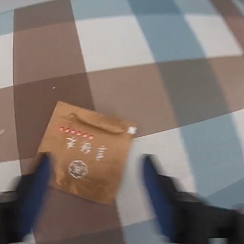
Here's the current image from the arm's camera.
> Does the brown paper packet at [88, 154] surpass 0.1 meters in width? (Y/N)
N
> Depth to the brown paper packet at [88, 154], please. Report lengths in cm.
roughly 14.2 centimeters
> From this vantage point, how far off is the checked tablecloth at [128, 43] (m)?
roughly 0.184 meters
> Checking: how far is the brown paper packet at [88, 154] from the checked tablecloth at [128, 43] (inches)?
roughly 4.4 inches
